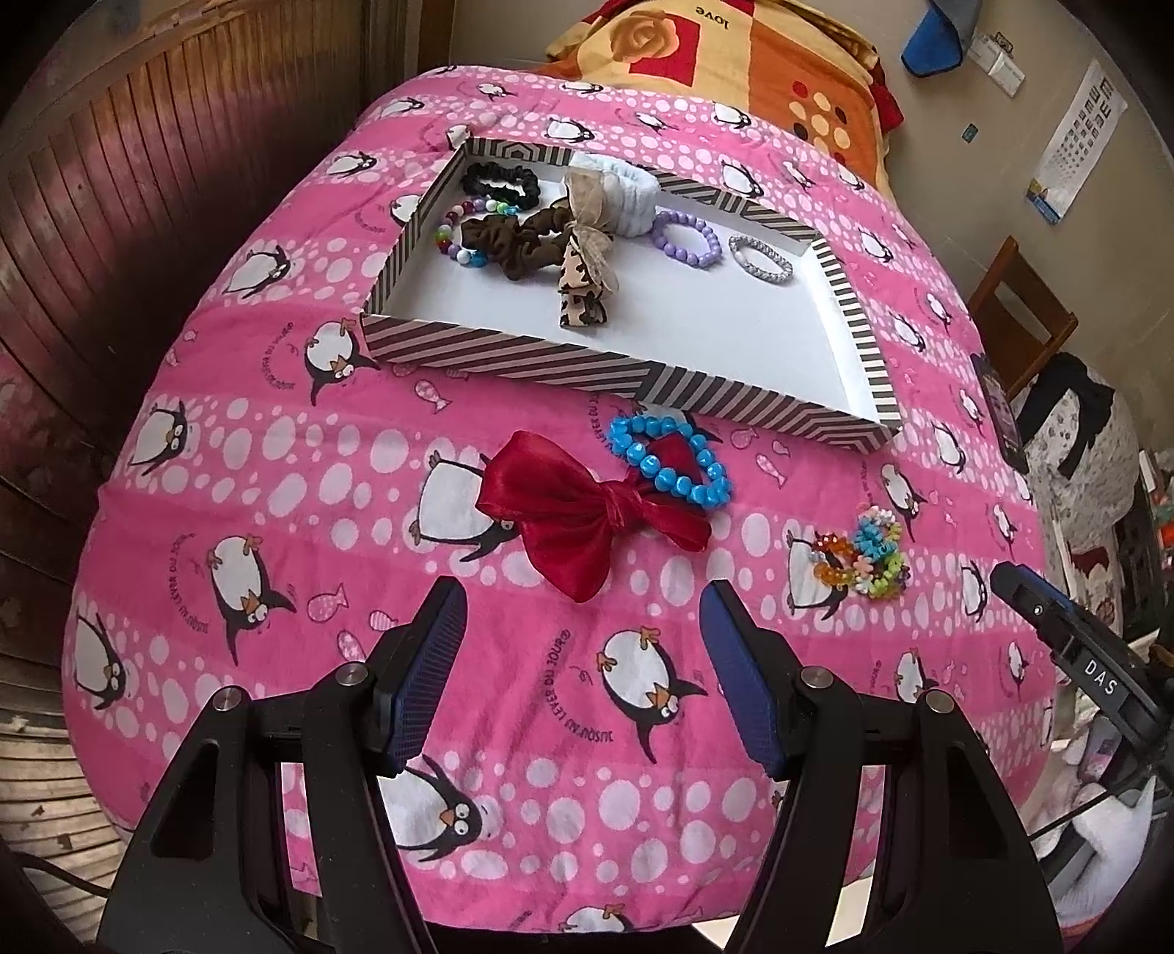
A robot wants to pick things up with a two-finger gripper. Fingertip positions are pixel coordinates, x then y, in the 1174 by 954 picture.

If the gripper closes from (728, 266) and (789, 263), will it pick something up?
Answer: Yes

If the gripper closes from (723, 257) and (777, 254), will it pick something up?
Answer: No

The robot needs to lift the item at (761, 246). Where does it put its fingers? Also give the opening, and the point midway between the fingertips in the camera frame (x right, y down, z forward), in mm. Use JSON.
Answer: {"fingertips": [[718, 236], [796, 288]], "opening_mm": 82, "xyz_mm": [152, -188, 335]}

